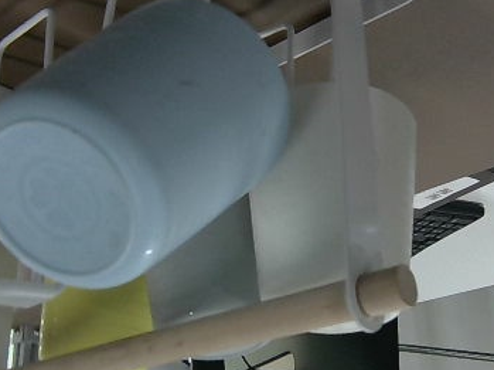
Q1. Pulling the light blue cup to centre it in the picture: is the trailing edge its right or left side?
A1. left

Q2. If I pad the canvas so the light blue cup ends up centred, which side needs no padding, right or left?
A2. right

